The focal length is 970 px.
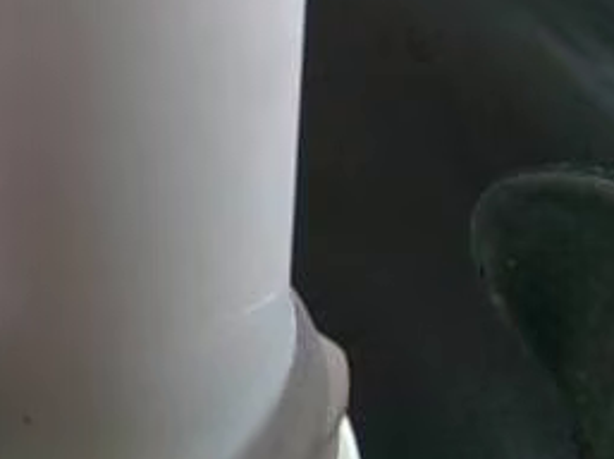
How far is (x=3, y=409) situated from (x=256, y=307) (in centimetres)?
2.3

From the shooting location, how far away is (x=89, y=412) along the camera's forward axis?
81 millimetres

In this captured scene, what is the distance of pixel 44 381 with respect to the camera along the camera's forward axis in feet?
0.258

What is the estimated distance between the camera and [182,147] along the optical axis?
0.070 metres

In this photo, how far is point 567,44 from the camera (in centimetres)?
31.5

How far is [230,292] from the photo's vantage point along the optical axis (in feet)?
0.267

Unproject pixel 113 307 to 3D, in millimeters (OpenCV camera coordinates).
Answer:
(-15, 6, 76)

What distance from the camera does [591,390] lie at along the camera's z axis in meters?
0.086

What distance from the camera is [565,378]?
3.57 inches

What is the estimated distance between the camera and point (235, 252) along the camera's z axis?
79 millimetres

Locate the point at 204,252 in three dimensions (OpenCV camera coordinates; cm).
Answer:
(-0.8, 0.2, 7.7)

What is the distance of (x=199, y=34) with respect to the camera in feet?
0.214

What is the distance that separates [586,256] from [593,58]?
237mm

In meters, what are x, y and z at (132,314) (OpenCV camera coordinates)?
(-0.014, 0.007, 0.077)
